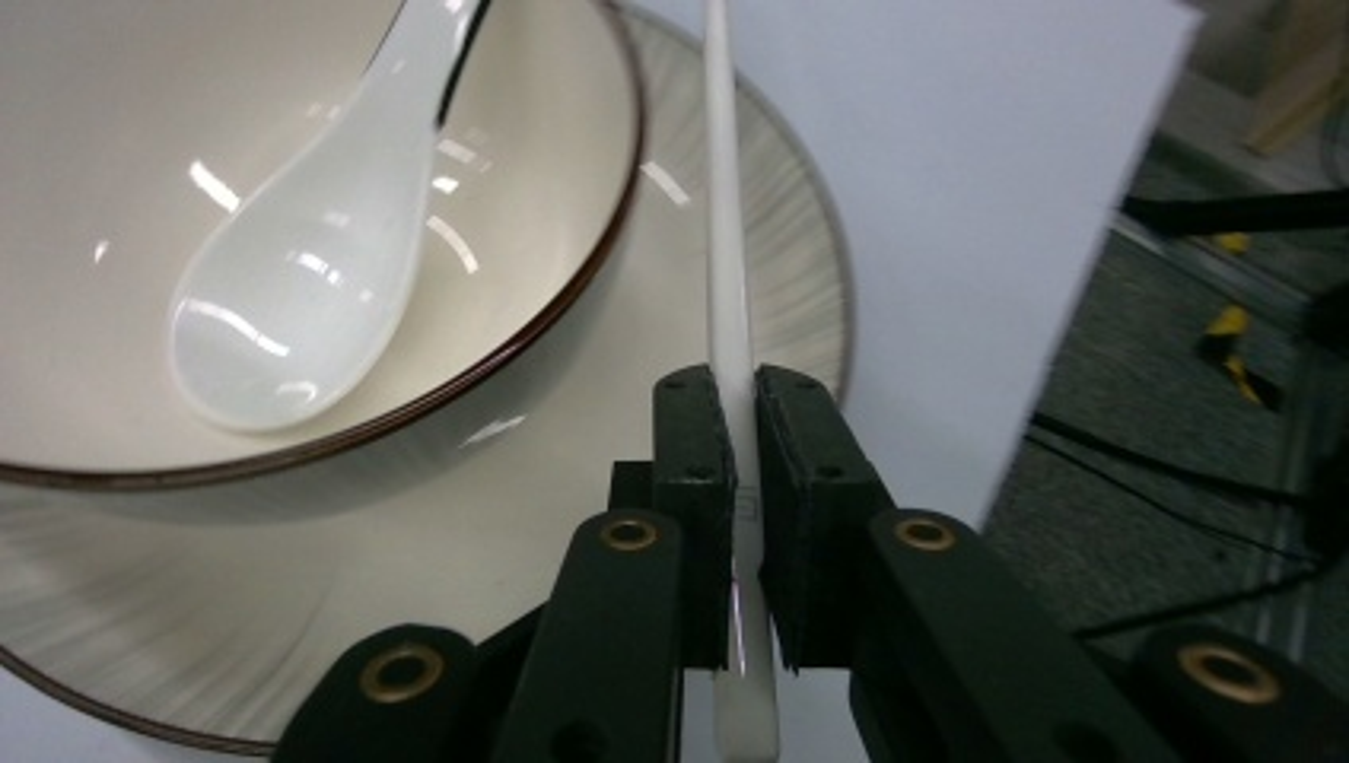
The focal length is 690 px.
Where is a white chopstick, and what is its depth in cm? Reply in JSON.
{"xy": [723, 240], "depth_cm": 13.2}
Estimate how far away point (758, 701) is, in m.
0.082
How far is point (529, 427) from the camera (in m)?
0.153
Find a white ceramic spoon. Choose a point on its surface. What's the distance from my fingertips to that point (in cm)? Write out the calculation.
Where the fingertips would meet: pixel (728, 421), depth: about 11.2 cm
White ceramic spoon: pixel (300, 268), depth: about 13.4 cm
Forward = object depth - fingertip depth = 13.4 - 11.2 = 2.2 cm
Right of the fingertips: about -8.1 cm
Down from the fingertips: about -2.8 cm
Total distance = sqrt(forward^2 + right^2 + down^2) = sqrt(2.2^2 + (-8.1)^2 + (-2.8)^2) = 8.8 cm
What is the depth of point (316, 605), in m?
0.125
